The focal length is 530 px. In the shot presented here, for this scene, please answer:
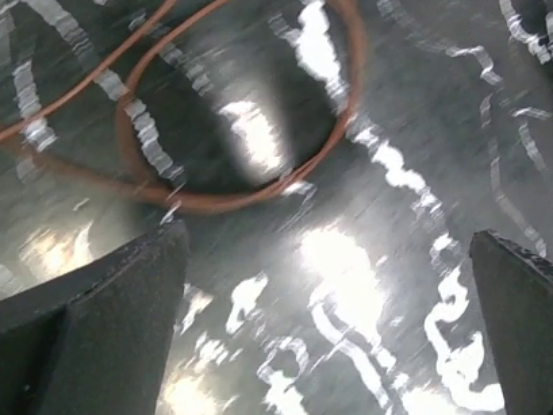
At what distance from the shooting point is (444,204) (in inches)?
8.56

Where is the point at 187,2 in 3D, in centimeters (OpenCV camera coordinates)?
(-3.1, -7.1, 18.3)

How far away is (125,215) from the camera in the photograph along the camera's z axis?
19.8 cm

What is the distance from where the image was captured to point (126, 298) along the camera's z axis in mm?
110

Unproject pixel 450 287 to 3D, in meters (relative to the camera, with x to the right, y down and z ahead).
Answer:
(0.077, 0.035, 0.228)

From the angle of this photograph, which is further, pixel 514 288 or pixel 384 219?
pixel 384 219

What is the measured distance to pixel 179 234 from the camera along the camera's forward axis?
0.146m

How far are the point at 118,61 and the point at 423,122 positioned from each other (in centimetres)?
11.7

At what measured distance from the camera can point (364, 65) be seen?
197mm

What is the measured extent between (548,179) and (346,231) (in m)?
0.096

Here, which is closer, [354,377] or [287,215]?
[287,215]

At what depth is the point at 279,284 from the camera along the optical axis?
21.4 centimetres

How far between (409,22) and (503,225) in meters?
0.098

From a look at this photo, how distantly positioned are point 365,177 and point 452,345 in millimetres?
90

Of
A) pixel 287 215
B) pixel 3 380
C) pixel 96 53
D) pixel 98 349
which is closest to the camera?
pixel 3 380

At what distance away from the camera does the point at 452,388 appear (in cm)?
24.1

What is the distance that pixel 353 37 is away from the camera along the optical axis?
194 mm
